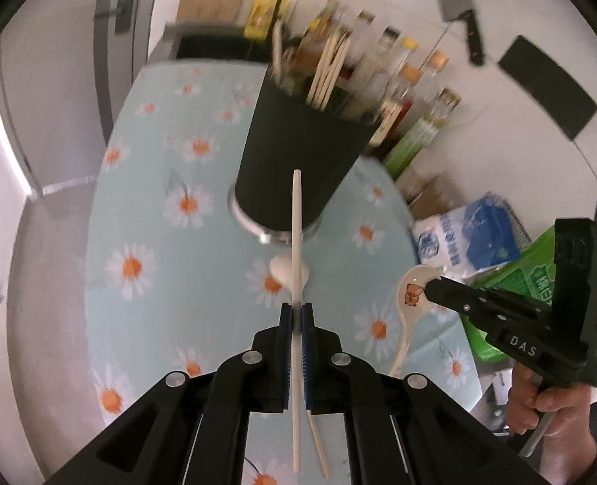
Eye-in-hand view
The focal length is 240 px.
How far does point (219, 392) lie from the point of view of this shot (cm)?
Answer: Around 6.1 centimetres
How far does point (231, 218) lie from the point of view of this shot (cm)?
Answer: Around 27.4 centimetres
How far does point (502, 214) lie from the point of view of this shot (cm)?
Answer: Around 27.0 centimetres
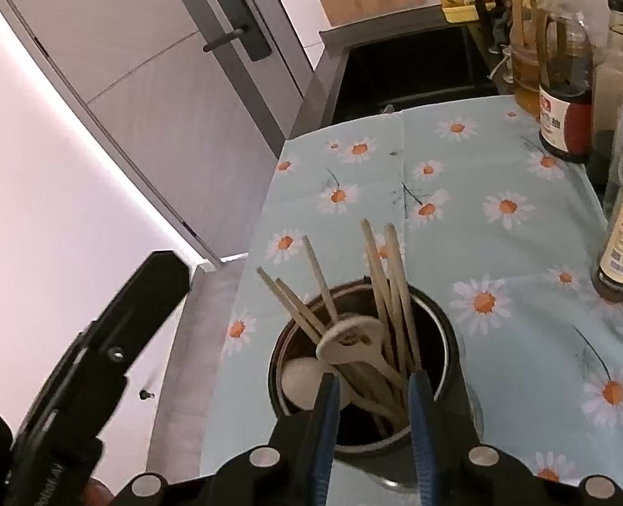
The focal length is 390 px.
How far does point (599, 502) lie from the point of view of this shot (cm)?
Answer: Around 4.8 centimetres
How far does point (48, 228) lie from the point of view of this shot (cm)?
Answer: Around 123.4 centimetres
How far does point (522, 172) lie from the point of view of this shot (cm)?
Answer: Around 43.7 centimetres
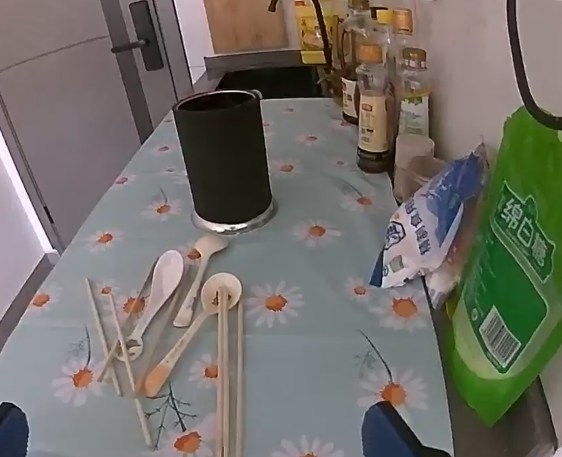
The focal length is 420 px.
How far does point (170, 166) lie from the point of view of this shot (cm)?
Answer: Around 72.6 centimetres
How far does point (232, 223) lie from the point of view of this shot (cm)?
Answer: Around 54.0 centimetres
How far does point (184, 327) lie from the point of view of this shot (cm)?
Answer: Around 40.3 centimetres
